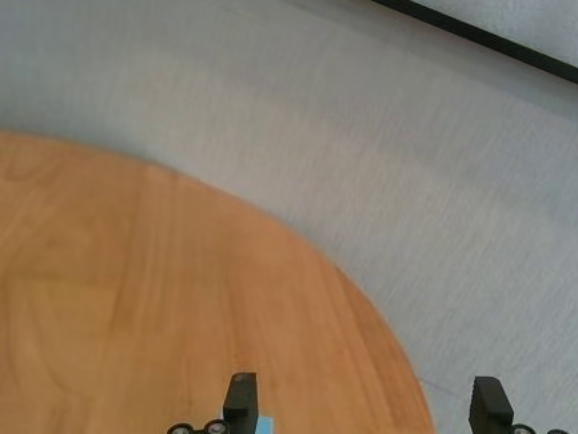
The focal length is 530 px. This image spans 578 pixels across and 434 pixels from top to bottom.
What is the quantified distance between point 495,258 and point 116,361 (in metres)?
0.371

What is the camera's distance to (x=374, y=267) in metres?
0.568

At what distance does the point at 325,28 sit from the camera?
50.6cm

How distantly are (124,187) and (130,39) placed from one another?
0.534 feet

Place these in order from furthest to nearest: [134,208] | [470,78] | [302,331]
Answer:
[134,208]
[470,78]
[302,331]

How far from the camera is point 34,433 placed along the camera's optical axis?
0.910 feet

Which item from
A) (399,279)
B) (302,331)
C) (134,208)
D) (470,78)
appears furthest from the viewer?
(399,279)

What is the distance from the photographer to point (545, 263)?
19.79 inches

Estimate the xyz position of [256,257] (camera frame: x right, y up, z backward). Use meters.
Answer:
(-0.029, -0.038, -0.498)

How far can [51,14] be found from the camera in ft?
1.972

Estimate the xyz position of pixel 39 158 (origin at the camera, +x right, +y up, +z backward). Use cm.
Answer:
(-24.6, 5.7, -54.3)

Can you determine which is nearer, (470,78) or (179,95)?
(470,78)

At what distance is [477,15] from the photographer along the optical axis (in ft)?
1.443

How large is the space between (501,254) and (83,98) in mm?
490

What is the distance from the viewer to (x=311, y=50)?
51.6cm

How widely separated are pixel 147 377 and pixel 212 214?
23.9cm

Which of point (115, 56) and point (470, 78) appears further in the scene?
point (115, 56)

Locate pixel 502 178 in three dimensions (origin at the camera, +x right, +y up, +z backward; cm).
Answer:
(20.4, 3.7, -49.2)

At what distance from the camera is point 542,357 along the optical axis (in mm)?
534

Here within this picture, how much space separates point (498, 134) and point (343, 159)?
0.152 metres

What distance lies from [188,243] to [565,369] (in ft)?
1.345

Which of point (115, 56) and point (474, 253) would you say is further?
point (115, 56)

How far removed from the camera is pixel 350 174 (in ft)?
1.784
